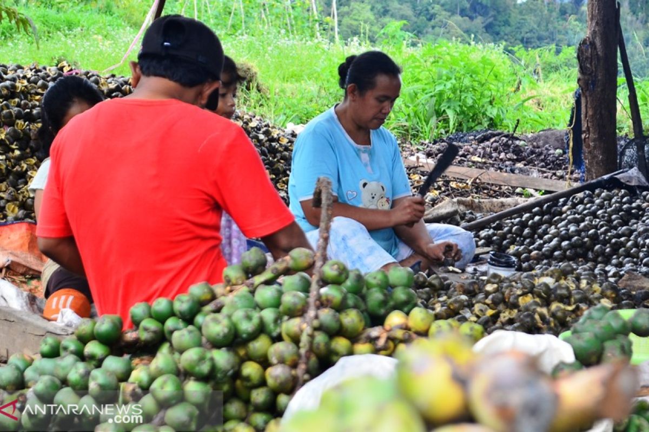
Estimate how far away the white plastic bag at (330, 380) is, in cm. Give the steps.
Edges: (287, 406), (396, 360)
Real size: about 23.8 cm
Size in pixels = sqrt((396 - 287)^2 + (406 - 360)^2) = 118 px
Focal length: about 700 px
Distance = focal length * real size / size in pixels = 700 * 23.8 / 118 = 141.2 cm
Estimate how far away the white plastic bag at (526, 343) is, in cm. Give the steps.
Edges: (487, 335), (574, 361)
Real size: about 19.1 cm
Size in pixels = sqrt((574 - 487)^2 + (361 - 335)^2) = 91 px
Distance = focal length * real size / size in pixels = 700 * 19.1 / 91 = 146.9 cm
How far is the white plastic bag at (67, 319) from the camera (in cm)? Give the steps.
Edges: (59, 312), (79, 323)
Real size: about 9.0 cm
Size in pixels = sqrt((79 - 59)^2 + (323 - 312)^2) = 23 px
Distance = focal length * real size / size in pixels = 700 * 9.0 / 23 = 273.9 cm
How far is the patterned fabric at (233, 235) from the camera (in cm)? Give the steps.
Edges: (224, 211), (229, 265)
Real size: about 22.7 cm
Size in pixels = sqrt((229 - 224)^2 + (265 - 211)^2) = 54 px
Distance = focal length * real size / size in pixels = 700 * 22.7 / 54 = 294.3 cm
